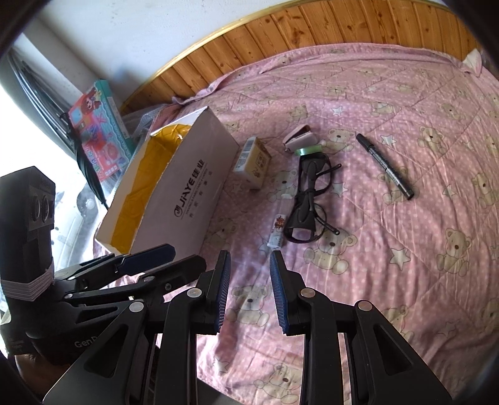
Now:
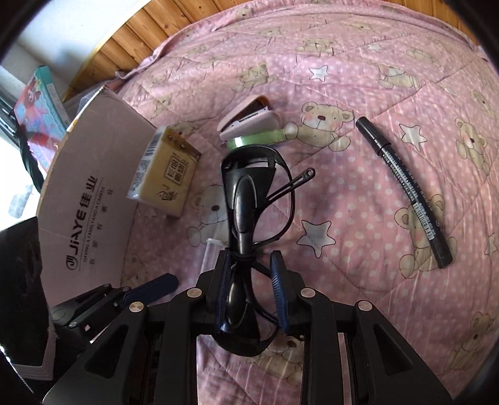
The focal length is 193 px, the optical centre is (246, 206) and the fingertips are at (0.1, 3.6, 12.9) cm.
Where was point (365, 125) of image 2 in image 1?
[360, 137]
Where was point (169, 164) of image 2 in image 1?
[257, 157]
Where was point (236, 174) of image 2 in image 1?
[307, 162]
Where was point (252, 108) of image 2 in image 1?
[301, 131]
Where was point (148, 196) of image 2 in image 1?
[248, 171]
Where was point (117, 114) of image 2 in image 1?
[215, 126]
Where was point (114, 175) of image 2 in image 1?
[213, 163]
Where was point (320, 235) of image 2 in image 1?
[340, 188]
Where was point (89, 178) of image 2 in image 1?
[199, 160]
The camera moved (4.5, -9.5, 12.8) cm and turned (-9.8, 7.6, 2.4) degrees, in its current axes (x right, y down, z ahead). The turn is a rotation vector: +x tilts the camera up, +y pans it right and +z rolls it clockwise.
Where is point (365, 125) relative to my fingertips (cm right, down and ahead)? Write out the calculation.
Same point in image 1: (360, 137)
Lens distortion: too large to triangulate
Estimated depth ≈ 12.5 cm
Right of the camera ≈ 9.7 cm
Down from the camera ≈ -6.7 cm
From the fingertips = (right, down, depth) - fingertips = (9.7, -6.7, 12.5) - (0.1, 3.6, 12.9) = (9.6, -10.3, -0.4) cm
Between the fingers? no
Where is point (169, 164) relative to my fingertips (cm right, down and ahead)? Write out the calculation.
Same point in image 1: (257, 157)
Lens distortion: too large to triangulate
Estimated depth ≈ 16.4 cm
Right of the camera ≈ -7.2 cm
Down from the camera ≈ -3.9 cm
From the fingertips = (right, down, depth) - fingertips = (-7.2, -3.9, 16.4) - (0.1, 3.6, 12.9) = (-7.3, -7.5, 3.5) cm
Between the fingers? no
